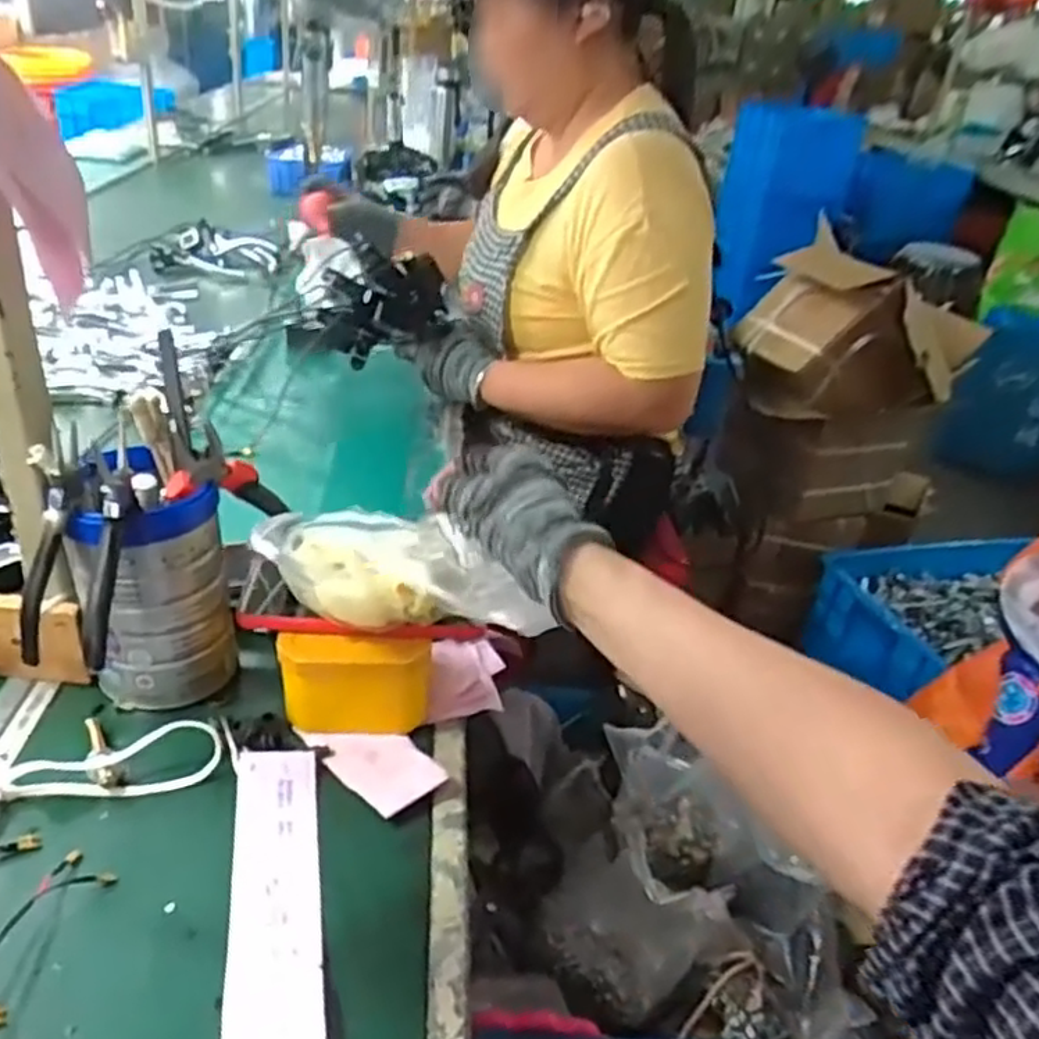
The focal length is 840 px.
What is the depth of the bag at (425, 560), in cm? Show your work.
Edges: (251, 534), (557, 625)
Physical span ≈ 19.4 cm
Span in the image = √((557 − 251)² + (625 − 534)²) = 319 px
Depth = focal length × physical span ÷ span in the image = 840 × 19.4 ÷ 319 = 51.1 cm
